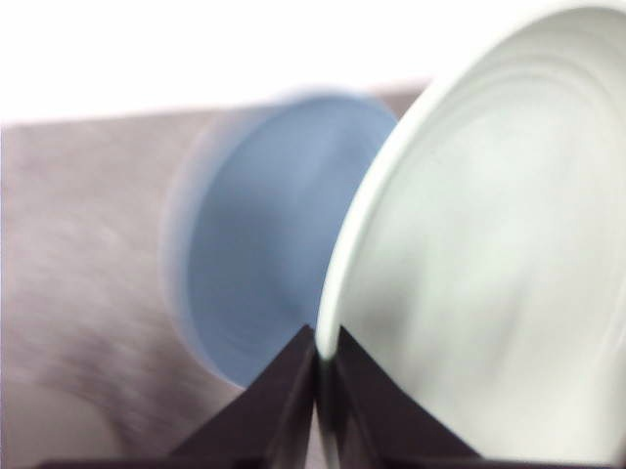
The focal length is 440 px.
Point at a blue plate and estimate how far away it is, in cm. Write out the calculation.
Pixel: (259, 217)
Endpoints: (204, 363), (310, 98)
Size in the image = sqrt((310 - 204)^2 + (363 - 98)^2) = 285 px
True size: about 17.1 cm
Depth = focal length * true size / size in the image = 440 * 17.1 / 285 = 26.4 cm
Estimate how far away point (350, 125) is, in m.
0.294
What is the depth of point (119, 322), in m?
0.468
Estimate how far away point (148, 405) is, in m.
0.405
